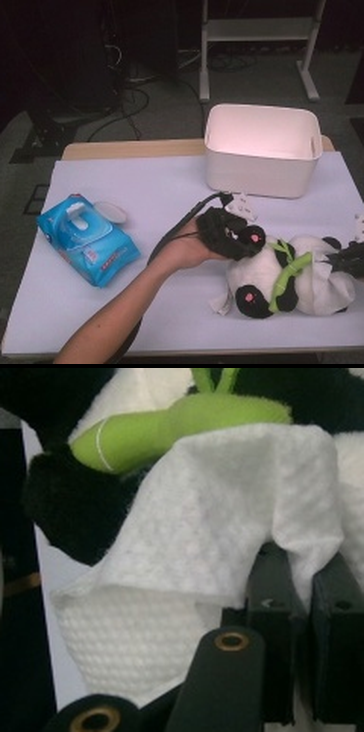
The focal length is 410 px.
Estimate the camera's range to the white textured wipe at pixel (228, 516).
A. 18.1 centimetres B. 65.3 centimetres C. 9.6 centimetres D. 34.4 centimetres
C
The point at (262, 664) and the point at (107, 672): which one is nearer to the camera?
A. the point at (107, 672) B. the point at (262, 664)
B
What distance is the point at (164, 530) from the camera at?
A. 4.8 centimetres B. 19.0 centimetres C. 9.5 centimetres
C
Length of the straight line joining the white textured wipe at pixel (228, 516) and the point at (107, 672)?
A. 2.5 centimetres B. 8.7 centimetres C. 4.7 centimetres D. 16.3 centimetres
C
